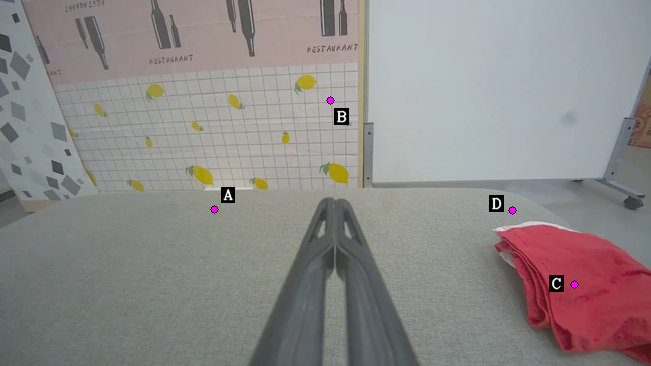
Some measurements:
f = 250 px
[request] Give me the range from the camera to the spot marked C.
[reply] The camera is 228 mm from the spot marked C.
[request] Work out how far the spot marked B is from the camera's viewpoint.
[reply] I'd say 921 mm.
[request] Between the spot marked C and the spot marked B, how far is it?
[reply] Around 826 mm.
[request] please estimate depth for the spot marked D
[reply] Its depth is about 426 mm.
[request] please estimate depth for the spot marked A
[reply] I'd estimate 454 mm.
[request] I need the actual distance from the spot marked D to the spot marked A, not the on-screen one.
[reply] Around 521 mm, point to point.
